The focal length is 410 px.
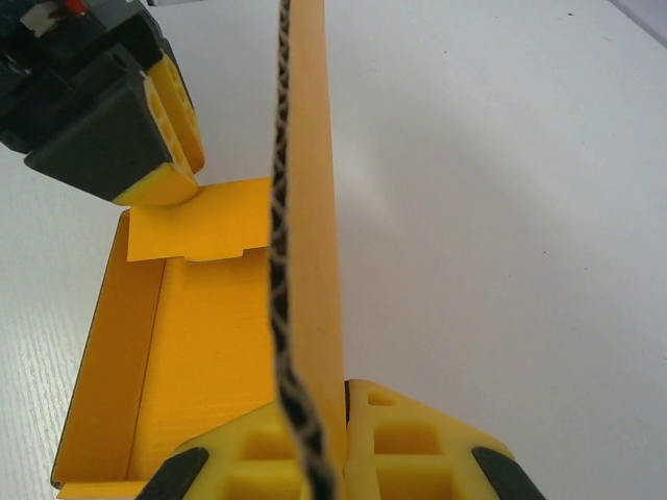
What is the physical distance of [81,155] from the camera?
0.15 metres

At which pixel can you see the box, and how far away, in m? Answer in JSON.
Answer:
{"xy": [208, 343], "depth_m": 0.216}

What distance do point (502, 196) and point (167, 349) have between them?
9.38 inches

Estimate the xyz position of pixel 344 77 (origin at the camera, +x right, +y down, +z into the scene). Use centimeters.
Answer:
(0.7, -14.1, 33.2)

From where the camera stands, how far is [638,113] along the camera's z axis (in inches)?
12.65

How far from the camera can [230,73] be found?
32.9 cm

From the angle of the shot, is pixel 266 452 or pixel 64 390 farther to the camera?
pixel 64 390

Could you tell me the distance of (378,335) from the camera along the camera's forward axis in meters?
0.24

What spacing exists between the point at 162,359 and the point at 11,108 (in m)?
0.13

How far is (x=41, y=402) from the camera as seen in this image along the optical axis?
0.682 feet

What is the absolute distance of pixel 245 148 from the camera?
0.30 meters

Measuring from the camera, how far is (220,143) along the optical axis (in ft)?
0.97

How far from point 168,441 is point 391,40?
0.34 m

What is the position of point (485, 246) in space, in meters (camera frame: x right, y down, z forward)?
(0.099, -0.002, 0.269)

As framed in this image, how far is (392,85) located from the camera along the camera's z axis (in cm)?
33.1

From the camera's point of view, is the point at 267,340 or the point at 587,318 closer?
the point at 267,340

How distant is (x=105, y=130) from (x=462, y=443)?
155 millimetres

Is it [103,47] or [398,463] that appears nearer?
[398,463]
